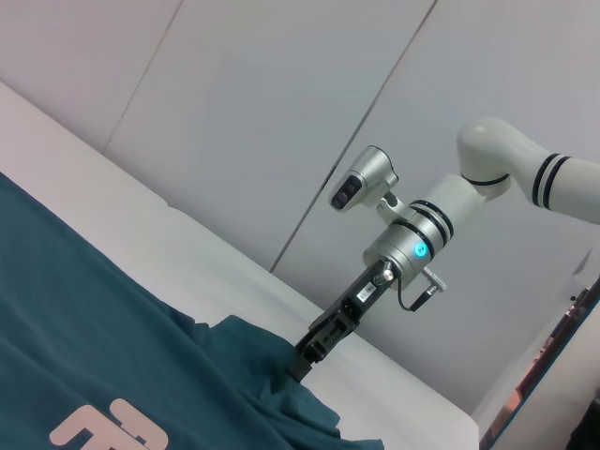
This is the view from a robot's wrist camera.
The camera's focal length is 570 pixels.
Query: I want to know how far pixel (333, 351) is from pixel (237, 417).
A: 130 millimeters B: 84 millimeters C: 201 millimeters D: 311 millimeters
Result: D
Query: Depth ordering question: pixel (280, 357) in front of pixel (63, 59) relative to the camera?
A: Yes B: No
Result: A
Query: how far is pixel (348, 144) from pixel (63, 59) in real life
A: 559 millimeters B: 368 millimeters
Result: A
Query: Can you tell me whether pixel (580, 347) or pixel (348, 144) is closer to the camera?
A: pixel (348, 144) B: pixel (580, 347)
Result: A
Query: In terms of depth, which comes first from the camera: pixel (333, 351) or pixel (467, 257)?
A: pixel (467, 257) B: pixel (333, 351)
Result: B
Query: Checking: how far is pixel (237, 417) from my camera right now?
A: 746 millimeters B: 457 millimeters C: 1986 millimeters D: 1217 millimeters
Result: B
